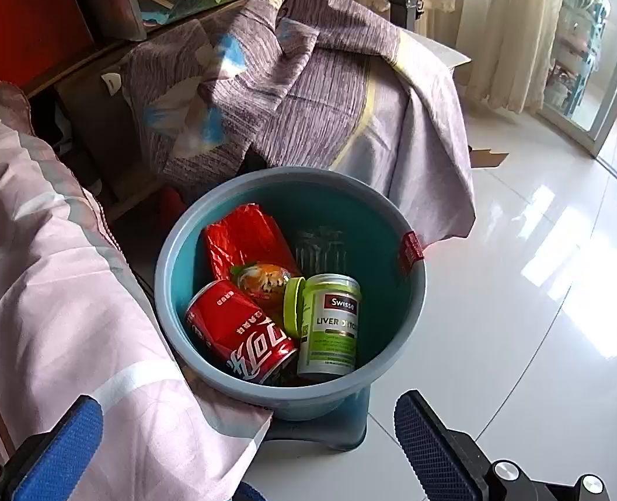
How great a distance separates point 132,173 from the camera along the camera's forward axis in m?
0.700

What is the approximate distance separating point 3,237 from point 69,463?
11.35 inches

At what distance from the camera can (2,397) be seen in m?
0.163

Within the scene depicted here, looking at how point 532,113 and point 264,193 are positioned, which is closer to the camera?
point 264,193

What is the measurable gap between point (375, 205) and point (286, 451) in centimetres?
48.4

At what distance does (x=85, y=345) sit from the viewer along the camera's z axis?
0.616 feet

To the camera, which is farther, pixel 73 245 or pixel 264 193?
pixel 264 193

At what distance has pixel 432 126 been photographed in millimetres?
484

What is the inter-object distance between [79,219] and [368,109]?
1.098 ft

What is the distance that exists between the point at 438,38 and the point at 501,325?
3.566 feet

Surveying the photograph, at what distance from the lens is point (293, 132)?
1.215 feet

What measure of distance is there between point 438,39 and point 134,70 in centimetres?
123.1

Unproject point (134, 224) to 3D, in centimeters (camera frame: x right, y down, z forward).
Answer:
(-43.2, -7.5, 82.8)

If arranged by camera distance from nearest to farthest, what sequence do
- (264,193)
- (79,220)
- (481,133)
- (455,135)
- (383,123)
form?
(79,220) → (264,193) → (383,123) → (455,135) → (481,133)

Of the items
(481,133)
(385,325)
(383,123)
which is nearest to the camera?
(385,325)

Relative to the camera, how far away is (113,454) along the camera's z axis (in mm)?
148

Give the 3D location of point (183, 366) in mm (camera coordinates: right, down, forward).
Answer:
(-97, 91, 260)

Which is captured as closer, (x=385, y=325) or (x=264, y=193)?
(x=385, y=325)

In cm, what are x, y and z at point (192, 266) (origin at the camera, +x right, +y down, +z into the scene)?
(-11.6, 1.5, 35.0)

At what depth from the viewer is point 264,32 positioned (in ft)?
1.200

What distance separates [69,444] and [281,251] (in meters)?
0.302

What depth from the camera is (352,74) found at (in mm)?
409

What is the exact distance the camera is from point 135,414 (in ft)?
0.536
